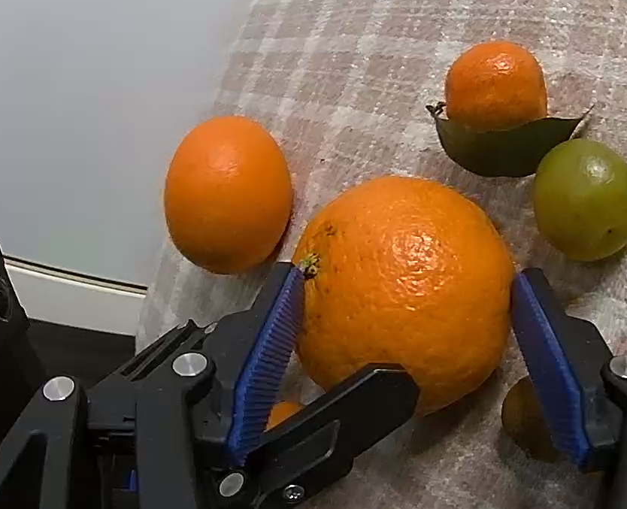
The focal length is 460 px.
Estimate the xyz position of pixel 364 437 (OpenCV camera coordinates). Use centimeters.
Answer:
(1.1, 4.6, 10.9)

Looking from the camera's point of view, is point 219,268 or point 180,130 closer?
point 219,268

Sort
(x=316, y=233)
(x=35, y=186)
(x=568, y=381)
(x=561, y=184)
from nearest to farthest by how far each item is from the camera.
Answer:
(x=568, y=381)
(x=561, y=184)
(x=316, y=233)
(x=35, y=186)

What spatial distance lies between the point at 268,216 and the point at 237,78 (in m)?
0.143

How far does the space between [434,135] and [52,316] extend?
1.081 ft

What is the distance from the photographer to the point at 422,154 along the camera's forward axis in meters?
0.179

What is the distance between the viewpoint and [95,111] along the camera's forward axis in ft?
1.032

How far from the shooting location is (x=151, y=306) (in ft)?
1.151

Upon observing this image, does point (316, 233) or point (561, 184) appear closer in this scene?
point (561, 184)

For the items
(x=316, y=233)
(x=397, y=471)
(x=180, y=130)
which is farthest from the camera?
(x=180, y=130)

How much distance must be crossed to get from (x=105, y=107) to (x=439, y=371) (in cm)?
31.1

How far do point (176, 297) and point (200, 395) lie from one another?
0.812 ft

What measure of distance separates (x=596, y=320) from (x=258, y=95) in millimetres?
234

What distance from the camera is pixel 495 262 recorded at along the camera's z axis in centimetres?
11.7

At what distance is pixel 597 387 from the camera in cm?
7.1

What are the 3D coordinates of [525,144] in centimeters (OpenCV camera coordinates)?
(6.2, -3.1, 12.3)

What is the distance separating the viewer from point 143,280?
1.282 feet

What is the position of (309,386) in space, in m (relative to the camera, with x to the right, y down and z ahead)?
(-0.004, 0.060, 0.206)

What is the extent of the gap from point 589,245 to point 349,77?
0.152 meters

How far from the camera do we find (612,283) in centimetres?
11.8

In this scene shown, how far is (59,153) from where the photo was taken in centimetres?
30.9

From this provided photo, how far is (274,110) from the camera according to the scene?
0.264 metres
